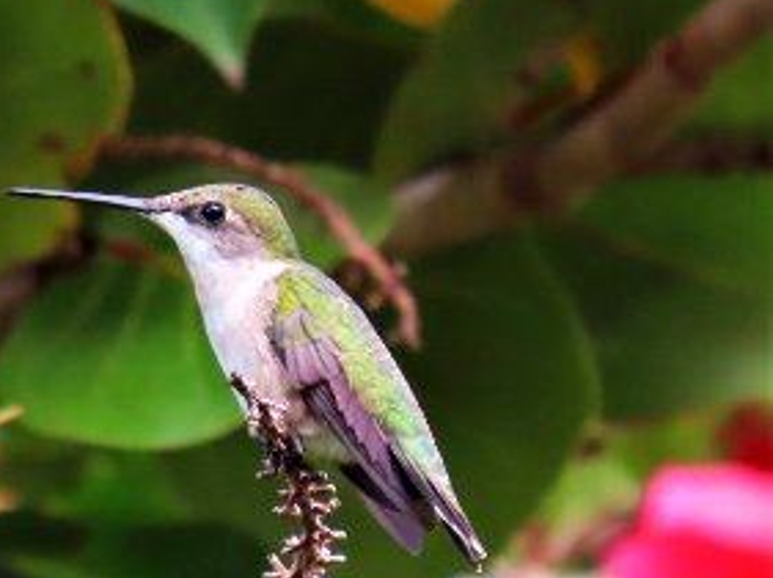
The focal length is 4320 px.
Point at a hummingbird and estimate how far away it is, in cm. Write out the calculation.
Position in the image: (306, 350)
Endpoints: (169, 196), (482, 560)
Apparent span = √((482 − 169)² + (560 − 196)²) = 480 px
Real span ≈ 5.7 cm
Depth = focal length × real span / apparent span = 4320 × 5.7 / 480 = 51.3 cm
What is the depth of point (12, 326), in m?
0.640
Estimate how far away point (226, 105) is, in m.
0.649
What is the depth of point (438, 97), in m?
0.630
